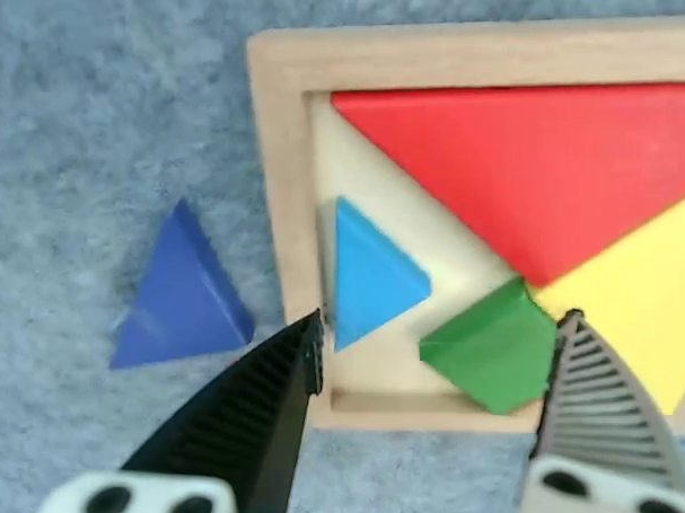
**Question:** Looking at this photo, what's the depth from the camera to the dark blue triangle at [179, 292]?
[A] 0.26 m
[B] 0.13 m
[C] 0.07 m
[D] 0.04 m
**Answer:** B

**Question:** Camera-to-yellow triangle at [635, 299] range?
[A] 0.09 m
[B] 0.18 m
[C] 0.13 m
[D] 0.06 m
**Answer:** C

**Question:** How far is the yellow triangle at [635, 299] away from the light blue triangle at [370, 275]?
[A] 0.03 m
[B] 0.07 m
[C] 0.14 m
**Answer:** B

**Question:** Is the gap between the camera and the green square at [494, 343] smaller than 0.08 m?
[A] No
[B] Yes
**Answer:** A

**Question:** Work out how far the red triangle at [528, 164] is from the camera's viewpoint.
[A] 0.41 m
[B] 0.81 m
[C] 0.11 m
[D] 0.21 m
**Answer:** C

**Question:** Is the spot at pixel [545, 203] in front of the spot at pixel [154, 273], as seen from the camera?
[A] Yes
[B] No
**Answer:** A

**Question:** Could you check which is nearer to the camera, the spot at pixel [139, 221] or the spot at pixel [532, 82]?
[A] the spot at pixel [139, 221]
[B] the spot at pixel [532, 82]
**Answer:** B

